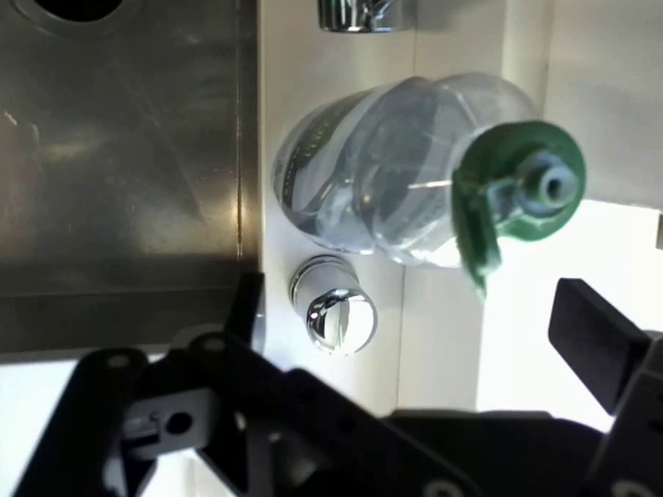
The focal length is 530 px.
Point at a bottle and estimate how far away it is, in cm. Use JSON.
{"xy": [425, 167], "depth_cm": 14.7}
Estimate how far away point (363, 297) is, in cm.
29.6
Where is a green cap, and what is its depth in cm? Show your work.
Pixel: (519, 175)
Edge pixels: (468, 150), (544, 237)
Span in pixels = sqrt((544 - 468)^2 + (237 - 150)^2) = 116 px
Actual span ≈ 2.7 cm
Distance = focal length * actual span / span in pixels = 530 * 2.7 / 116 = 12.3 cm
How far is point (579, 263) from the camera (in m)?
0.27
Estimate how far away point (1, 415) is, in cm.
31.9
